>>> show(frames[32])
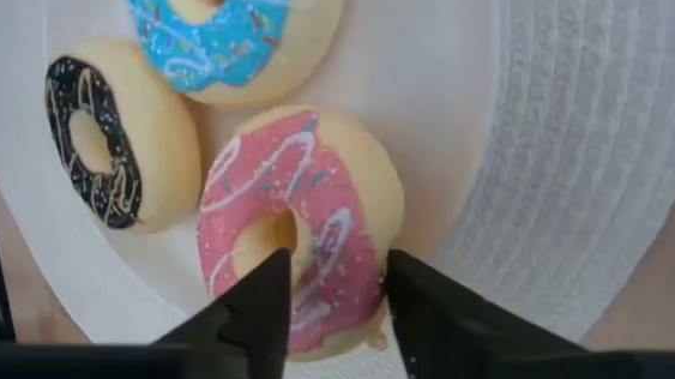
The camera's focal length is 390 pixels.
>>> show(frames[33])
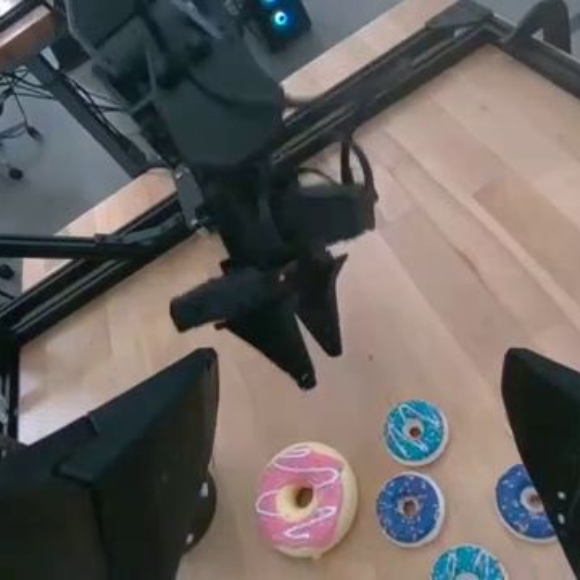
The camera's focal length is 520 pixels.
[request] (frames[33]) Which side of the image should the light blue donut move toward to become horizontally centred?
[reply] left
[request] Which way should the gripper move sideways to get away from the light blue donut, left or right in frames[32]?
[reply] right
